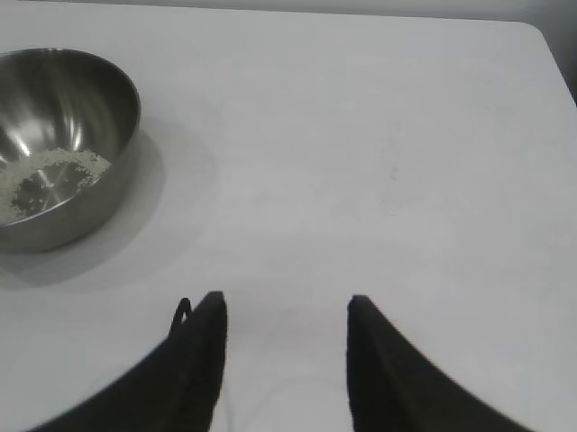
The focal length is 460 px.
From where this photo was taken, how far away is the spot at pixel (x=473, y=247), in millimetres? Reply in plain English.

The camera sees the spot at pixel (x=473, y=247) at a depth of 369 mm.

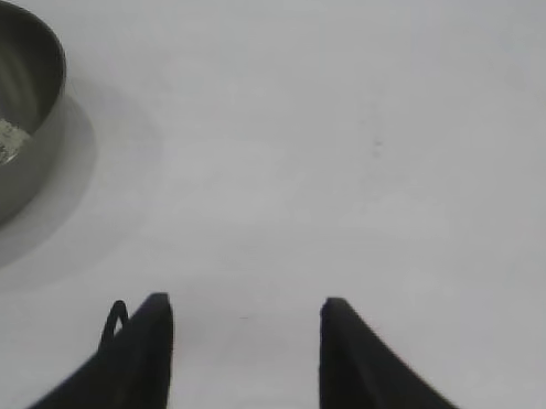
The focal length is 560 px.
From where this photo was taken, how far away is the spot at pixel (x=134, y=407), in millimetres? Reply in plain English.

The camera sees the spot at pixel (x=134, y=407) at a depth of 84 mm.

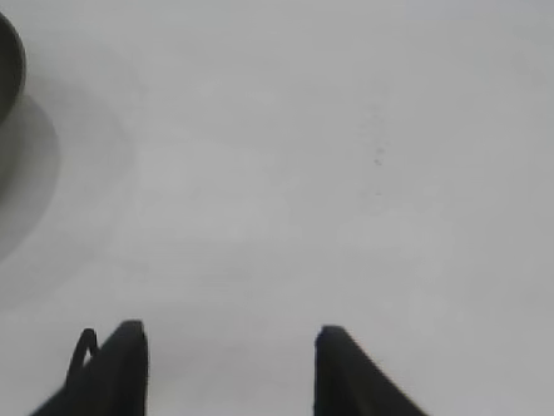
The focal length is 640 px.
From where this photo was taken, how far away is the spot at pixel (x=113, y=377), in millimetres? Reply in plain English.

The camera sees the spot at pixel (x=113, y=377) at a depth of 95 mm.

